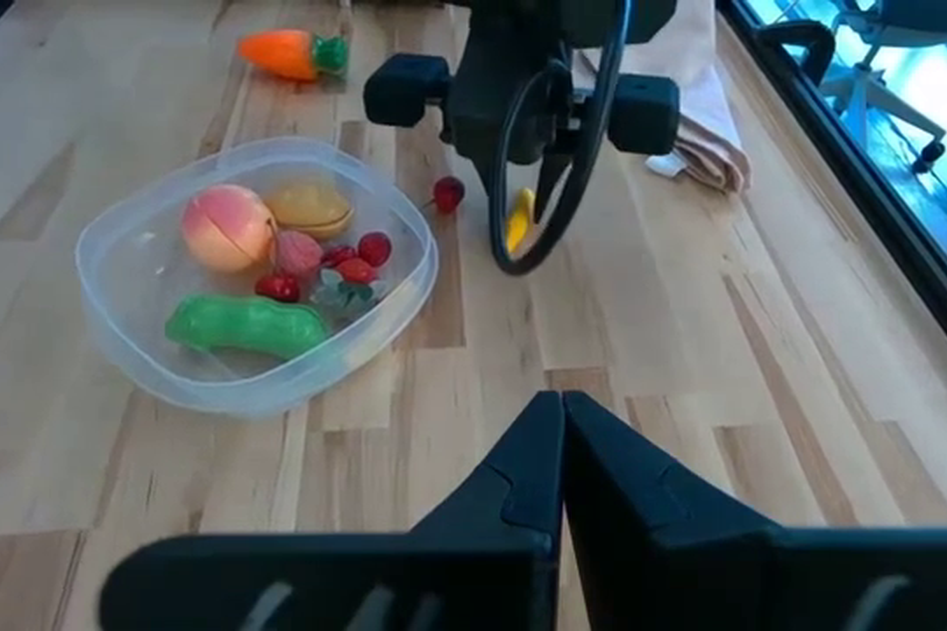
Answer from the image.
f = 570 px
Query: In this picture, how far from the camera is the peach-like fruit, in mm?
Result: 315 millimeters or so.
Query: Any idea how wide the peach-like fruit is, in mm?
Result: Approximately 48 millimeters.
